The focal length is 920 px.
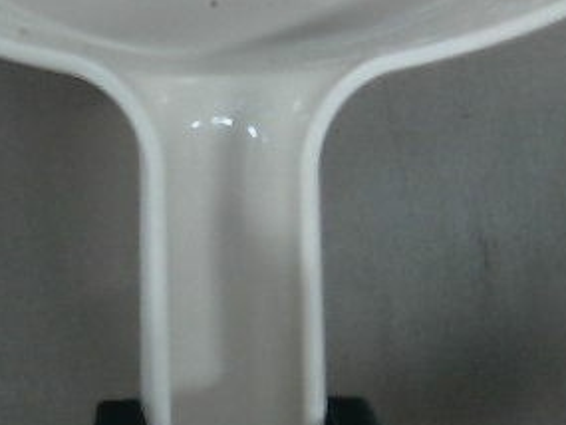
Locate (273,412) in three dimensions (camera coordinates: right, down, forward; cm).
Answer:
(-0.2, 3.2, 14.8)

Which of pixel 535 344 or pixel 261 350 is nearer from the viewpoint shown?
pixel 261 350

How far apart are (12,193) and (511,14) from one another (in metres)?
0.130

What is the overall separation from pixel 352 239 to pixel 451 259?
0.084ft

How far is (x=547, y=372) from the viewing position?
0.790 feet

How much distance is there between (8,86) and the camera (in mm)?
230

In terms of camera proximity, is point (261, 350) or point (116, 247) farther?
point (116, 247)

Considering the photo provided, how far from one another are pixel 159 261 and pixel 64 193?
0.297 feet

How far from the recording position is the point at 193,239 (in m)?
0.152

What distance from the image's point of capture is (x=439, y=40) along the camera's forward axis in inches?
5.96

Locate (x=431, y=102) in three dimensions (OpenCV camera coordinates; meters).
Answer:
(0.037, -0.028, 0.243)

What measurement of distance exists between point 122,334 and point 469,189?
0.095m

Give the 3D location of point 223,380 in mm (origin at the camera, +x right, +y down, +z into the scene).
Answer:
(-10, 27, 149)

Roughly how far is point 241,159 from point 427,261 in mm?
97

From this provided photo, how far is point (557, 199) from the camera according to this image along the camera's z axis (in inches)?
9.65

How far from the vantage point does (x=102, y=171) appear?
231mm

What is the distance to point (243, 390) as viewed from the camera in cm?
14.9

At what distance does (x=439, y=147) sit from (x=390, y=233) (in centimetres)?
2.5

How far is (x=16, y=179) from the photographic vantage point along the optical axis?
228 mm

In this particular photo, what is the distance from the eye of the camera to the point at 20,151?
0.229 metres

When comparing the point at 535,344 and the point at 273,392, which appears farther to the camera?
the point at 535,344
